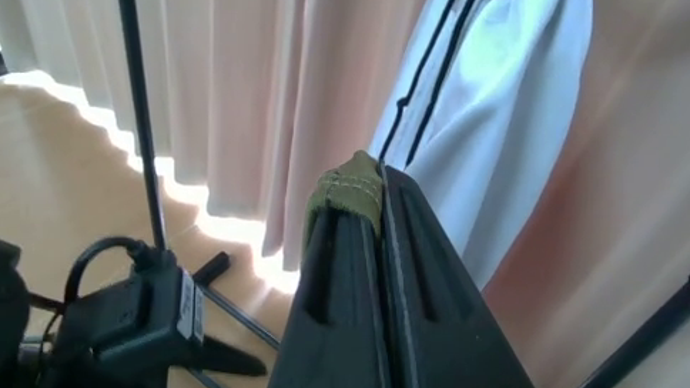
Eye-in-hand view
<question>What distance separates the surface at (x=97, y=137) from the surface at (x=682, y=147), in centimeters?</question>
<answer>141.3 centimeters</answer>
<question>What distance separates the surface at (x=234, y=23) from the surface at (x=129, y=146), in centimeters?</question>
<answer>69.1 centimeters</answer>
<question>What distance separates the surface at (x=206, y=183) from the surface at (x=652, y=90), in centimeters?</question>
<answer>95.1 centimeters</answer>
